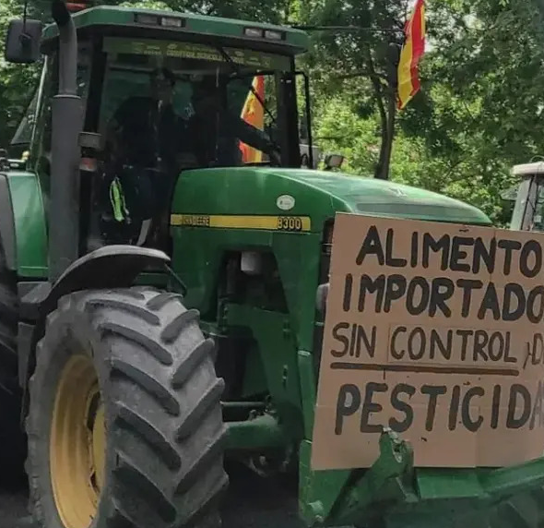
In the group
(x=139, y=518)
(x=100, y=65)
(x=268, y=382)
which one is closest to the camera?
(x=139, y=518)

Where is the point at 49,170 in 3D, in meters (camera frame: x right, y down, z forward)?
(-1.20, -0.50, 6.13)

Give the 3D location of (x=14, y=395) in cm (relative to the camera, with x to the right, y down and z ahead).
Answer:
(-134, 68, 594)

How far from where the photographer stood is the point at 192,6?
2337 centimetres

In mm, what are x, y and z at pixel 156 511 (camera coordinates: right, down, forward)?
(-411, 879, 4059)

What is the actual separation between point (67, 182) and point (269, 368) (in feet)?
4.77

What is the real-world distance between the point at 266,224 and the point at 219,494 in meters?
1.22

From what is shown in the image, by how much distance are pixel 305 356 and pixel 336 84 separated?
19770 millimetres

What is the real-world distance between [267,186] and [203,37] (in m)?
1.34

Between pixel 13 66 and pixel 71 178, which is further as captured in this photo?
pixel 13 66

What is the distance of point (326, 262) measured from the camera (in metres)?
4.52

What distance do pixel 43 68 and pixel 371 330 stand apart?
3081 millimetres

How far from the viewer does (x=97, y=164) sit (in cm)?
574

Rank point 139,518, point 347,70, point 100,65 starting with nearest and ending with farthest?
point 139,518
point 100,65
point 347,70

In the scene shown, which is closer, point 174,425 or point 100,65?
point 174,425

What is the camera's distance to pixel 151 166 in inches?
228

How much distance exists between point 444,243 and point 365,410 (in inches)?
28.6

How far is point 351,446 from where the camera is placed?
4217 millimetres

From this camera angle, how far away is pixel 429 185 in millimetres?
32219

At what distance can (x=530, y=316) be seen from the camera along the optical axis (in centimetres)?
467

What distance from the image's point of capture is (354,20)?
873 inches

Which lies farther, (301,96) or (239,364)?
(301,96)

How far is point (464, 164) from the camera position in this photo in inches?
1093
